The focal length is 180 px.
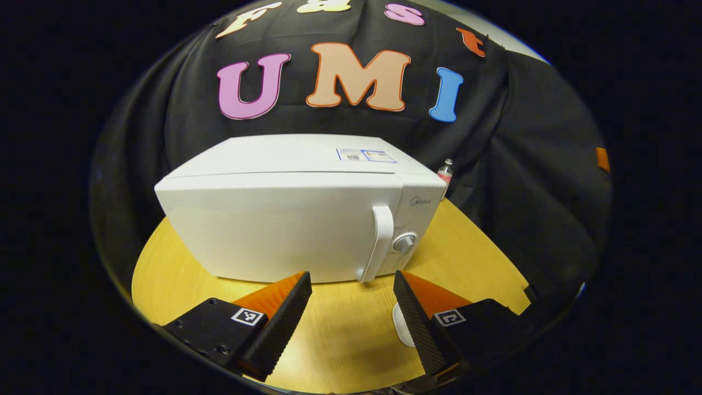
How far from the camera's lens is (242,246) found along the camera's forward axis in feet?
0.672

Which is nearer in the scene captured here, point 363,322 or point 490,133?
point 363,322

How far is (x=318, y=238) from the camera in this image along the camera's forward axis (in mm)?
217

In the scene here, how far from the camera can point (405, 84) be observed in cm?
48.3

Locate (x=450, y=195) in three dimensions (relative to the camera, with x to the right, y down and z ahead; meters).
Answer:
(0.511, -0.032, 0.794)

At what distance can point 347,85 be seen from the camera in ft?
1.526

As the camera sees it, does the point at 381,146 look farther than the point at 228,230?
Yes

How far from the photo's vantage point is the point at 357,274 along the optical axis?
0.915ft

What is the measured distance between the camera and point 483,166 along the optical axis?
27.51 inches

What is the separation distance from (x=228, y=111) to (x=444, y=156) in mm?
909

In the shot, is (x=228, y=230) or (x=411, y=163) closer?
(x=228, y=230)

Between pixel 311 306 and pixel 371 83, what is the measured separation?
714 mm

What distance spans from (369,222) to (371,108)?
1.681 feet

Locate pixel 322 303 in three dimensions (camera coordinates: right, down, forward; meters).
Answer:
(-0.051, 0.209, 0.264)

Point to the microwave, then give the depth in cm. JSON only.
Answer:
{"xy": [285, 219], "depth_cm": 18.9}

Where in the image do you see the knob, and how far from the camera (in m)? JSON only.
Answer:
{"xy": [405, 242], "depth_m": 0.244}

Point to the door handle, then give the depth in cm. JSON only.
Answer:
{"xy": [378, 241], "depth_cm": 18.8}

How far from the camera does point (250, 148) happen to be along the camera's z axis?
0.828ft

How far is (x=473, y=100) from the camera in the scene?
51.9cm

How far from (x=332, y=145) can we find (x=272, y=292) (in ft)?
0.852
